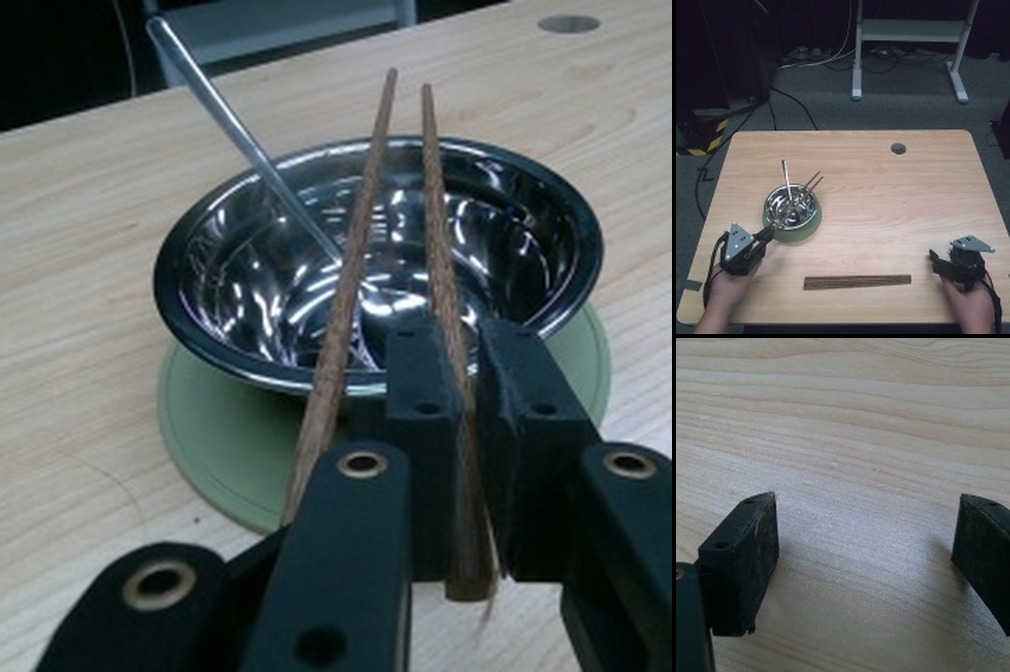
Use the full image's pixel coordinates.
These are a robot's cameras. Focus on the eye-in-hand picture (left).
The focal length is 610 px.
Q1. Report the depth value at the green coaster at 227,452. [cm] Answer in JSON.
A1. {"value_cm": 19.6}

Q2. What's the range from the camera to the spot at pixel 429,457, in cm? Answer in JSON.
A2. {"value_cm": 7.6}

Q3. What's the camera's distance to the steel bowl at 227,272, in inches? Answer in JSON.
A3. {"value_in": 8.5}

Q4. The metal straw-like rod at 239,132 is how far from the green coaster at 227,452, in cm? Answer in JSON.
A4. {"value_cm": 11.9}

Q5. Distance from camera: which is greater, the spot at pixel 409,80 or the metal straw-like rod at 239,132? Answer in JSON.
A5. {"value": "spot at pixel 409,80"}

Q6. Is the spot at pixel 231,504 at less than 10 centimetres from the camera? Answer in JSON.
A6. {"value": false}

